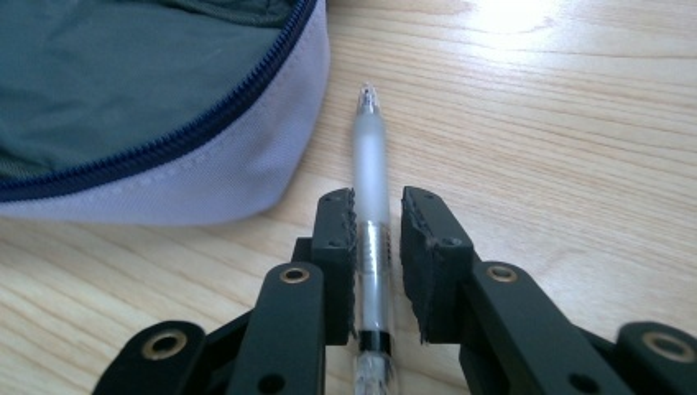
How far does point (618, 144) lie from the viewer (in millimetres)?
121

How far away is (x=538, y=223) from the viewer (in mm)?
112

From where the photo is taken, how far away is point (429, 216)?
80 millimetres

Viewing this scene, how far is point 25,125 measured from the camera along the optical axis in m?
0.126

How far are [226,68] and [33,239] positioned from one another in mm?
89

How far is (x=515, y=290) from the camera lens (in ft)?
0.210

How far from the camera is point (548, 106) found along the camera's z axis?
129mm

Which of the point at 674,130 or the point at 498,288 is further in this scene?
the point at 674,130

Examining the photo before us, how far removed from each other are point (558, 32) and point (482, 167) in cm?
7.2

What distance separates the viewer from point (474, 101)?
132 millimetres

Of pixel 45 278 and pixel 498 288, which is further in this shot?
pixel 45 278

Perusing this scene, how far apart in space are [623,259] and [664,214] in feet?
0.070

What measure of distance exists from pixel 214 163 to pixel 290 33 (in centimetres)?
3.9

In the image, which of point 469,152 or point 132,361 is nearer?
point 132,361

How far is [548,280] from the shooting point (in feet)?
0.344

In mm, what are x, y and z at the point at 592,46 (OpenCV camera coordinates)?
(96, -59, 139)

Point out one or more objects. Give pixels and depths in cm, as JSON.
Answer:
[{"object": "translucent white plastic pen", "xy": [369, 165], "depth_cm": 9.9}]

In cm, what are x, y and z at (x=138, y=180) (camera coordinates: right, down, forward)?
(-4.8, -0.4, 8.1)
